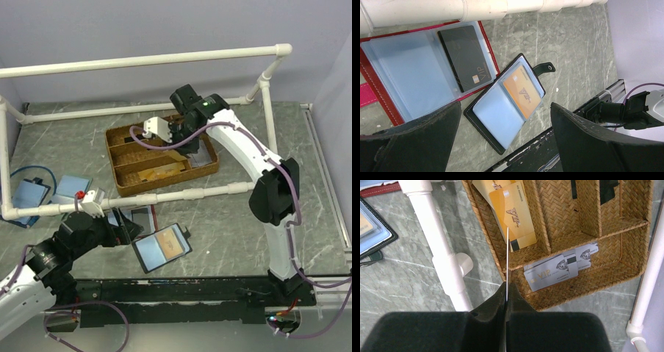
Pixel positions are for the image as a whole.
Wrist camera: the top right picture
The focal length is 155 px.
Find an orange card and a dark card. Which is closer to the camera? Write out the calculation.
Orange card: at (522, 91), depth ≈ 27.8 cm
Dark card: at (464, 57), depth ≈ 21.7 cm
Depths: 21.7 < 27.8
Closer: dark card
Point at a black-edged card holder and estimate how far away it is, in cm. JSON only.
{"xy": [496, 114], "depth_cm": 24.6}
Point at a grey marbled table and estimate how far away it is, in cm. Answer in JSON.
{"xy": [575, 43], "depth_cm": 43.0}
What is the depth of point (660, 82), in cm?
58.4
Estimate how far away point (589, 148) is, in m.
0.07
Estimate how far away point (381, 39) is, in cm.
16.0
